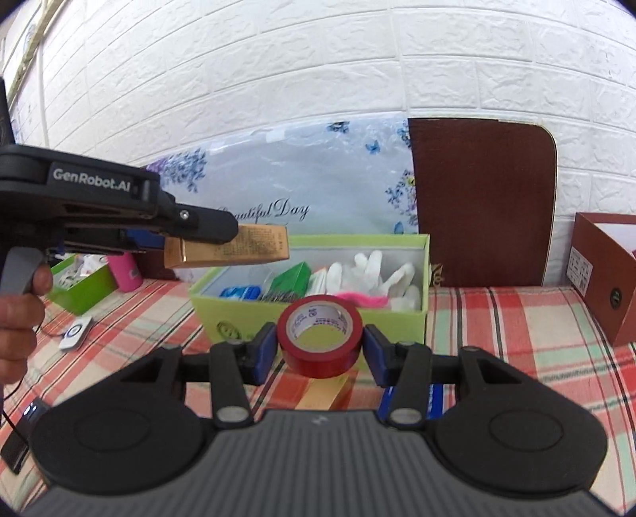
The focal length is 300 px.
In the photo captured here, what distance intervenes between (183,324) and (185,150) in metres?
0.297

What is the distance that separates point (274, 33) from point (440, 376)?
0.460 metres

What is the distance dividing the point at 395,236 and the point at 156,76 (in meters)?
0.513

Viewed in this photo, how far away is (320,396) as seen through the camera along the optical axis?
0.254m

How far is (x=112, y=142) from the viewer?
0.510 m

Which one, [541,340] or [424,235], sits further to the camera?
[424,235]

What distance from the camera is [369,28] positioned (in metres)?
0.305

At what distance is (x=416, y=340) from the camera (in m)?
0.256

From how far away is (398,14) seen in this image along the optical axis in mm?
284

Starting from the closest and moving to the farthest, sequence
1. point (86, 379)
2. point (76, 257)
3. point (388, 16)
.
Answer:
1. point (388, 16)
2. point (86, 379)
3. point (76, 257)

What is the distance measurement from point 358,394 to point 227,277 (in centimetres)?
24.4

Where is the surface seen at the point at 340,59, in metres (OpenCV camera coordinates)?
(0.029, -0.272, 0.338)

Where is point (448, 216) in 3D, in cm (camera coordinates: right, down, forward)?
(17.5, -5.7, 37.1)

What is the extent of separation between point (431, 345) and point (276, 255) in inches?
8.87

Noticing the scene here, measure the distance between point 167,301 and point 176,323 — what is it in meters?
0.094

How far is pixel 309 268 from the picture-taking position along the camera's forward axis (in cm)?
40.9

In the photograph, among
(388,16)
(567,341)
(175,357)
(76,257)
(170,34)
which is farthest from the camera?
(76,257)

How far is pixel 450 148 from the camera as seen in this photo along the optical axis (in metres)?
0.333

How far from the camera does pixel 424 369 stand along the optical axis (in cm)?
7.7

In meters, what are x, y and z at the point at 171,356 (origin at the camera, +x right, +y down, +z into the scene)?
(-0.046, 0.031, 0.081)

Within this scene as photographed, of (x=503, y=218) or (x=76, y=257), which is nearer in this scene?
(x=503, y=218)

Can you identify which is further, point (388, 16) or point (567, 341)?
point (388, 16)

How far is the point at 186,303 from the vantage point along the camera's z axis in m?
0.487
